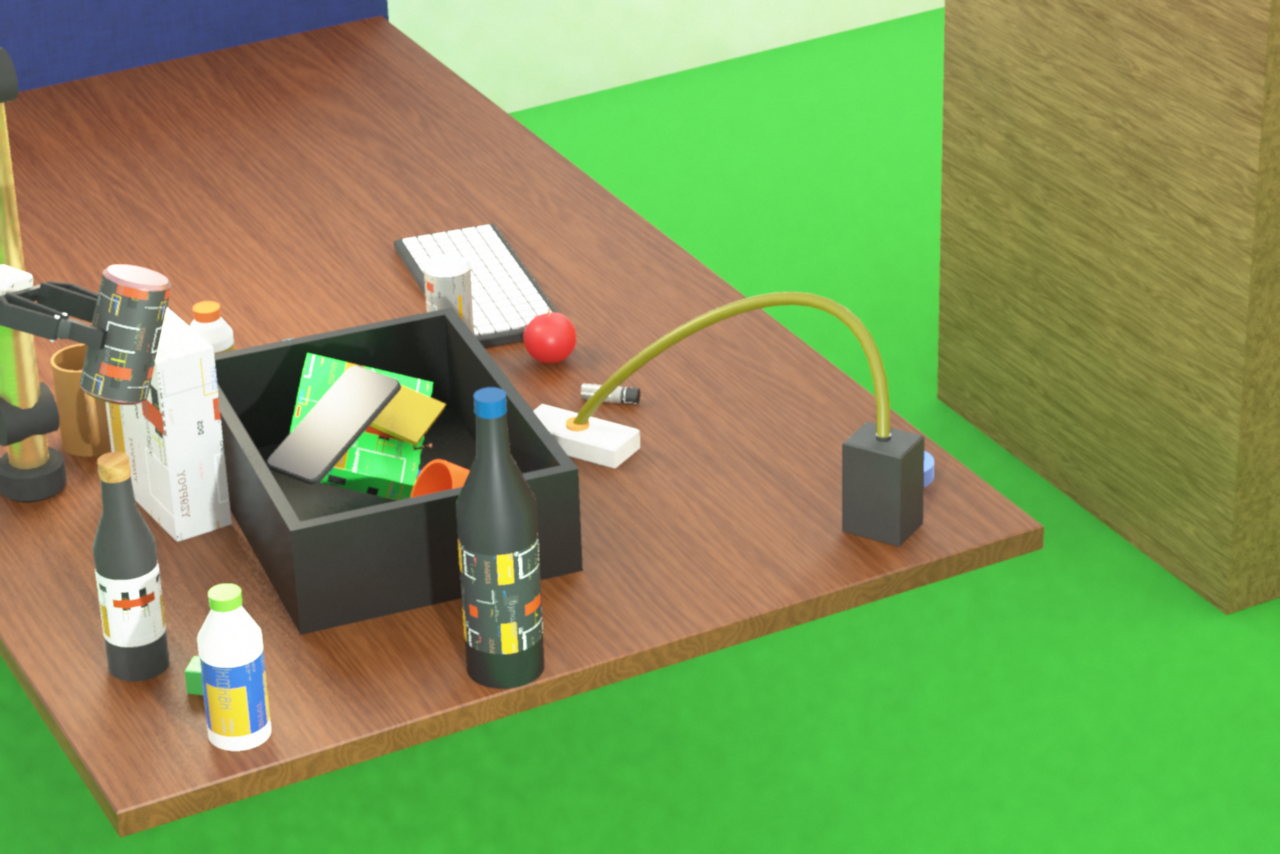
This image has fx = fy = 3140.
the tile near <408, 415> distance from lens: 3.32 meters.
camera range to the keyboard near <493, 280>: 3.78 meters.
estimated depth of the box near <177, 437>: 3.24 meters.
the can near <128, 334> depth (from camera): 2.98 meters.
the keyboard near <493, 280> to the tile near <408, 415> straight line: 0.49 meters.
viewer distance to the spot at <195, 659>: 3.04 meters.
